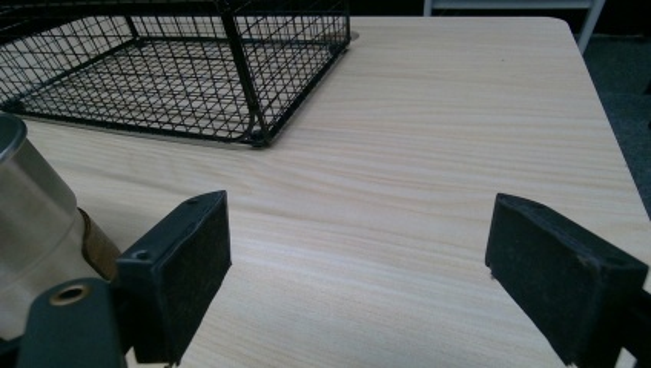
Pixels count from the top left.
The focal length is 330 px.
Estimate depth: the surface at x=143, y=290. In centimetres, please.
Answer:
6.1 cm
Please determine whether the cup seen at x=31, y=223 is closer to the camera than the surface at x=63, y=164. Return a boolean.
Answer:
true
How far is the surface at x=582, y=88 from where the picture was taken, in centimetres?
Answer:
26.4 cm
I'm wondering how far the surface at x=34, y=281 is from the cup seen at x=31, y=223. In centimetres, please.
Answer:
2.6 cm
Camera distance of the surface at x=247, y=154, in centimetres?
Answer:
24.6 cm
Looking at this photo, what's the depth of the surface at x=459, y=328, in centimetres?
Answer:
13.9 cm
